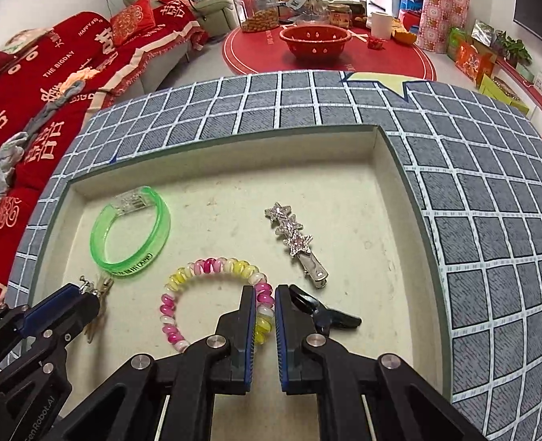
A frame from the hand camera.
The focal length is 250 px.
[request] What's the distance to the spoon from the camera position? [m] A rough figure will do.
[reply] Not in view
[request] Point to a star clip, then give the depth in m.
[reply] [296, 245], 0.14 metres
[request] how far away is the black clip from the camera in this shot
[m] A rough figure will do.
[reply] Roughly 0.12 metres
